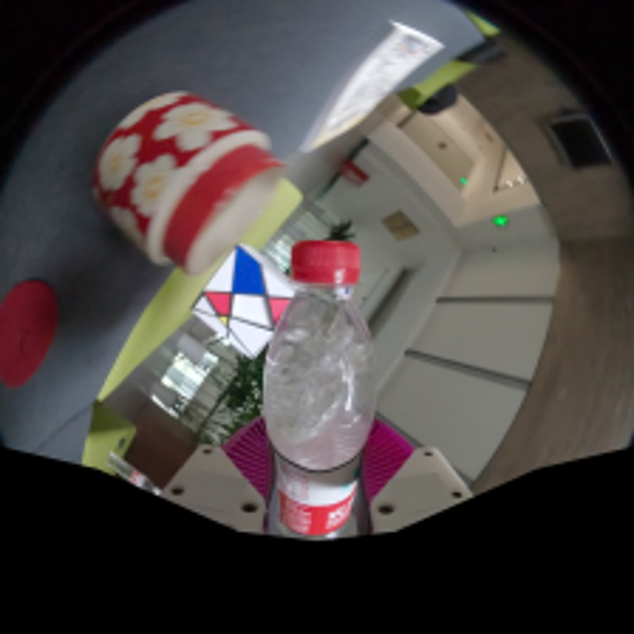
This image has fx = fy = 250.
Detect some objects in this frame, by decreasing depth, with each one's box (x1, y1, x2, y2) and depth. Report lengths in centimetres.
1. green plant: [325, 221, 357, 241]; 605.9 cm
2. green plant: [198, 348, 266, 444]; 338.4 cm
3. red floral cup: [93, 93, 283, 275]; 7.4 cm

